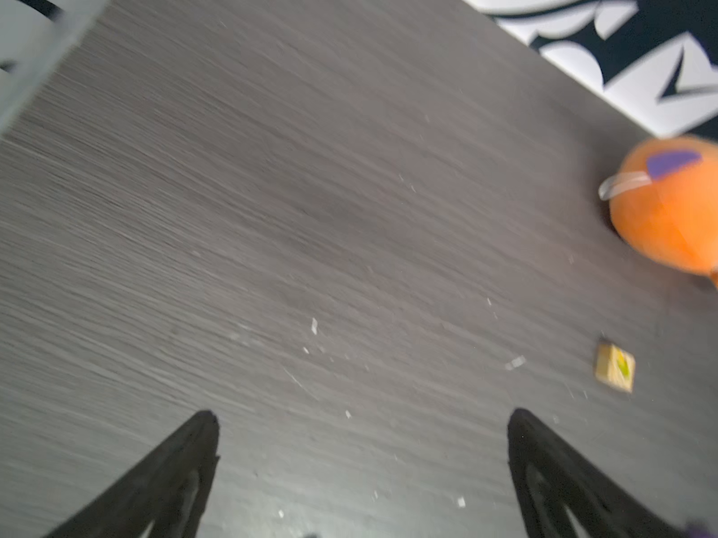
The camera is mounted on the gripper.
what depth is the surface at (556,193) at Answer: 32.5 centimetres
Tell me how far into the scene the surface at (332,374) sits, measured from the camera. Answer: 23.4 centimetres
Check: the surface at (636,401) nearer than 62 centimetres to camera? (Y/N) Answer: Y
